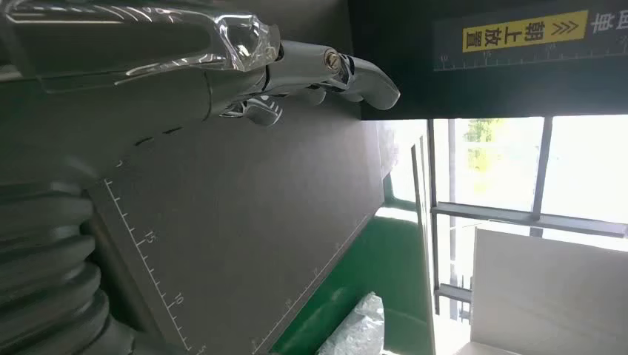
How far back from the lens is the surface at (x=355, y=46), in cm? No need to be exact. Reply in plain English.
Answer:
The surface at (x=355, y=46) is at a depth of 40 cm.
